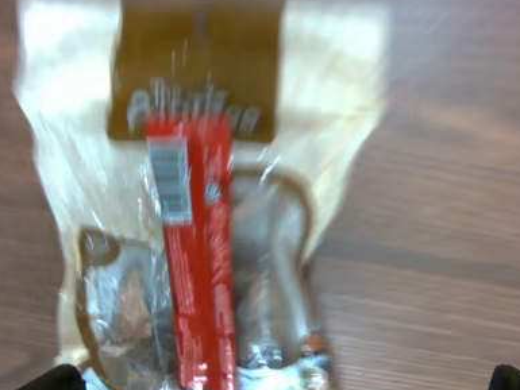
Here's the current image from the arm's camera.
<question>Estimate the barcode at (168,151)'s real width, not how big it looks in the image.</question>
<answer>1.4 cm</answer>
